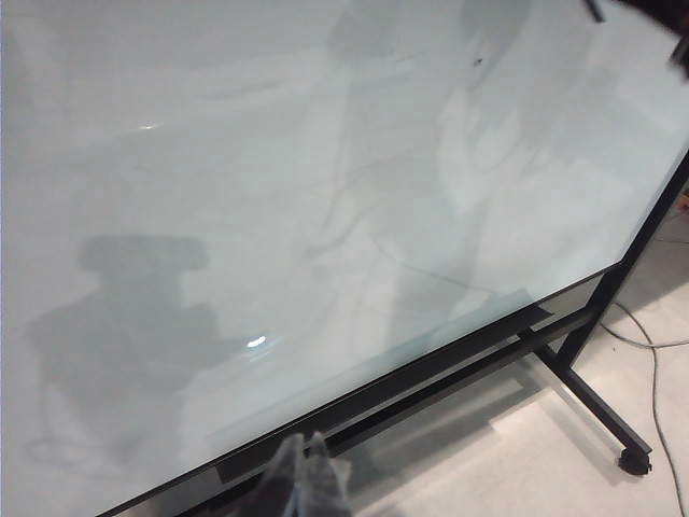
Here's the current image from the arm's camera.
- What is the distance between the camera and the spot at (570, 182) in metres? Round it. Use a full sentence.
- Seen from the camera, the spot at (570, 182) lies at a depth of 0.7 m.
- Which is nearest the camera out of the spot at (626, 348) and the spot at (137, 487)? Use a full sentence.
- Between the spot at (626, 348) and the spot at (137, 487), the one more in the foreground is the spot at (137, 487).
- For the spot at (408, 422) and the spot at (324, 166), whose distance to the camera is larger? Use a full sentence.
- For the spot at (408, 422) versus the spot at (324, 166), the deeper object is the spot at (408, 422).
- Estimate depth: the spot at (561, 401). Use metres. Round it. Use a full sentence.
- The spot at (561, 401) lies at roughly 1.3 m from the camera.
